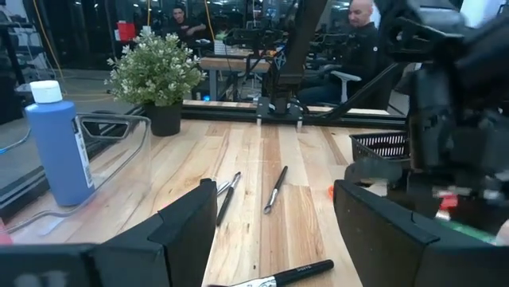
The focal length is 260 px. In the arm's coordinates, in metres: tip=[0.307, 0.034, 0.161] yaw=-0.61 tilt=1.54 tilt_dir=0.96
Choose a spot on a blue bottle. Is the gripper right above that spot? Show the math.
Blue bottle: pixel (56, 127)
Going straight down, the gripper lands: below the image
Gap right in the image ≈ -0.253 m
Gap up in the image ≈ 0.199 m
Image right, in the arm's axes = (cos(yaw), sin(yaw)) = (cos(-0.61), sin(-0.61)) = (0.820, -0.573)
Image up, in the arm's axes = (-sin(yaw), cos(yaw)) = (0.573, 0.820)
Move = gap right * image right + gap up * image up = -0.253 * (0.820, -0.573) + 0.199 * (0.573, 0.820) = (-0.093, 0.308) m
New position = tip + move = (0.307, 0.034) + (-0.093, 0.308) = (0.214, 0.342) m
Length of the move = sqrt((-0.093)^2 + 0.308^2) = 0.322 m
Lined up (within 0.02 m)? 0.322 >= 0.02, so no
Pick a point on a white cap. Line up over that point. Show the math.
White cap: pixel (46, 92)
Going straight down, the gripper lands: below the image
Gap right in the image ≈ -0.262 m
Gap up in the image ≈ 0.210 m
Image right, in the arm's axes = (cos(yaw), sin(yaw)) = (cos(-0.61), sin(-0.61)) = (0.820, -0.573)
Image up, in the arm's axes = (-sin(yaw), cos(yaw)) = (0.573, 0.820)
Move = gap right * image right + gap up * image up = -0.262 * (0.820, -0.573) + 0.210 * (0.573, 0.820) = (-0.095, 0.322) m
New position = tip + move = (0.307, 0.034) + (-0.095, 0.322) = (0.212, 0.356) m
Length of the move = sqrt((-0.095)^2 + 0.322^2) = 0.336 m
Already lined up (within 0.02 m)? 0.336 >= 0.02, so no
